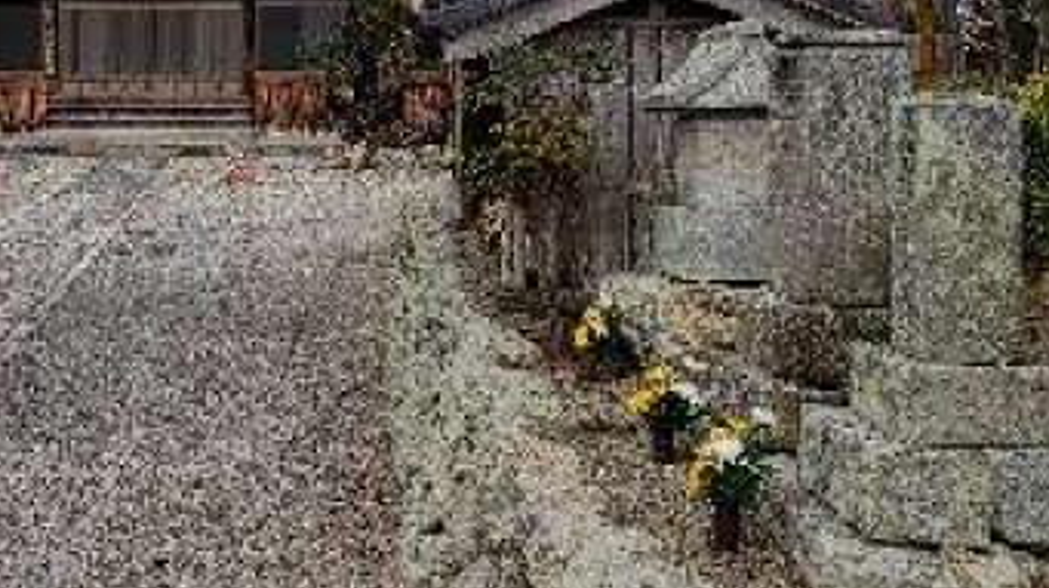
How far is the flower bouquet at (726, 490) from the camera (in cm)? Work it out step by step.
Edges: (762, 417), (710, 544)
True span ≈ 38.0 cm
Span in the image = sqrt((762 - 710)^2 + (544 - 417)^2) = 137 px
Focal length ≈ 1660 px
Distance = focal length * true span / span in the image = 1660 * 38.0 / 137 = 460.4 cm
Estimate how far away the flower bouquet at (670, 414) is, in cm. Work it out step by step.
Edges: (640, 372), (683, 454)
True span ≈ 30.6 cm
Span in the image = sqrt((683 - 640)^2 + (454 - 372)^2) = 93 px
Distance = focal length * true span / span in the image = 1660 * 30.6 / 93 = 546.2 cm
